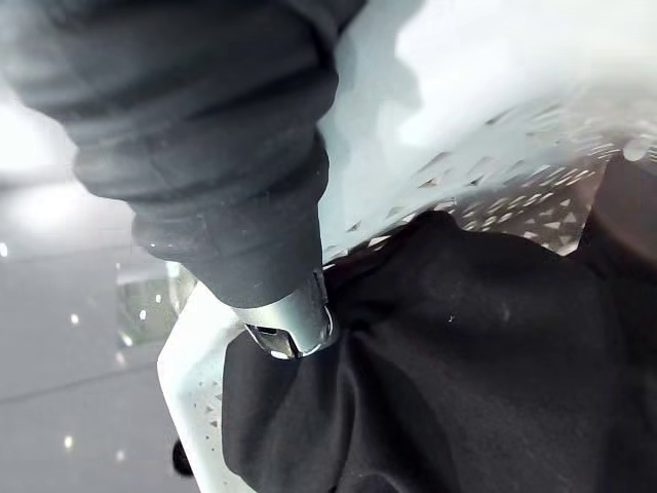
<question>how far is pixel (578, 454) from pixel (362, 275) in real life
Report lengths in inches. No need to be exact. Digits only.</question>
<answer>3</answer>
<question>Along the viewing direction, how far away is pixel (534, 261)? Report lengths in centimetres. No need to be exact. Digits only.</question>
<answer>11</answer>
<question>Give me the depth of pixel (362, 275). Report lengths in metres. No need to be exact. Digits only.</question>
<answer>0.12</answer>
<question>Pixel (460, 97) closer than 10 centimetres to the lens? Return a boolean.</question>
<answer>true</answer>
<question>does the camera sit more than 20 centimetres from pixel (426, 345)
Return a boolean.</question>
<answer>false</answer>
